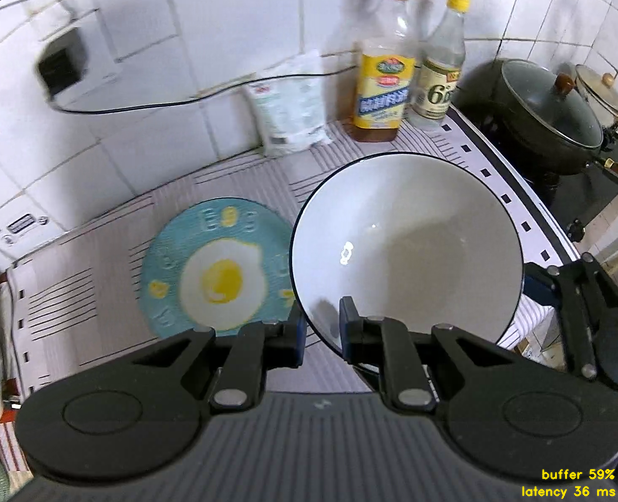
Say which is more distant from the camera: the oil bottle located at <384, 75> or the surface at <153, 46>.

the oil bottle located at <384, 75>

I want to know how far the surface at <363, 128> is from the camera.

44.9 centimetres

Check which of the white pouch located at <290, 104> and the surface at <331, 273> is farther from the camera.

the white pouch located at <290, 104>

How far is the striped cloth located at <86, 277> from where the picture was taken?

39.0 centimetres

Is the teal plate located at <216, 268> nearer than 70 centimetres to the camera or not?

yep

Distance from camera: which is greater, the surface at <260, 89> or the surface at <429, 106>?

the surface at <429, 106>

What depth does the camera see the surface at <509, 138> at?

45.9 centimetres

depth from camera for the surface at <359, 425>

5.4 centimetres

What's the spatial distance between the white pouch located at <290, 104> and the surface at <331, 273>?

30.2 centimetres

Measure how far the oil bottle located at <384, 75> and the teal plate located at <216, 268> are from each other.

32.5 centimetres

